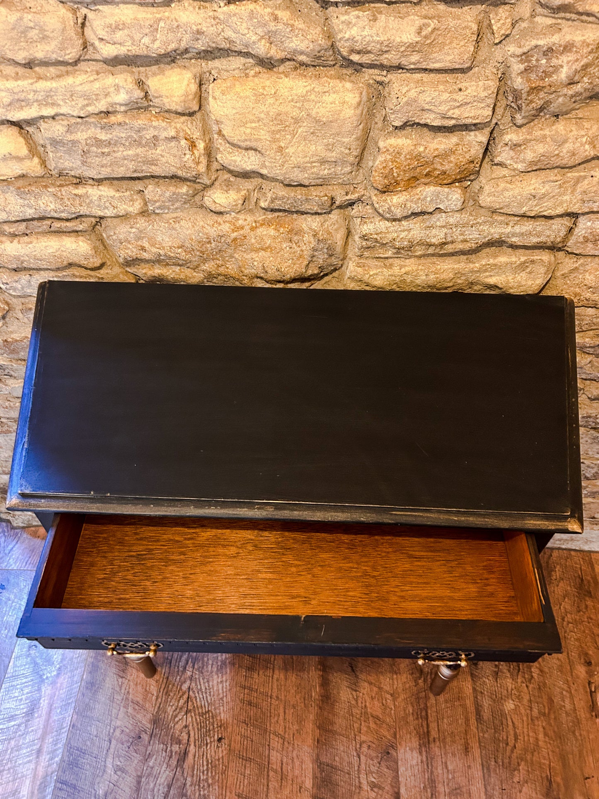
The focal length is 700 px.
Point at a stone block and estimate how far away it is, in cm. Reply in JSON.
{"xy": [229, 247], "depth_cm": 102.3}
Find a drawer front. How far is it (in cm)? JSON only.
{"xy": [290, 591], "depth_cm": 98.7}
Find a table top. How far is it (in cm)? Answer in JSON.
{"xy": [299, 405], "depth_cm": 93.0}
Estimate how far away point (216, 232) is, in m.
1.007
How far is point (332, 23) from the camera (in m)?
0.823
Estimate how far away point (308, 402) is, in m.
0.932
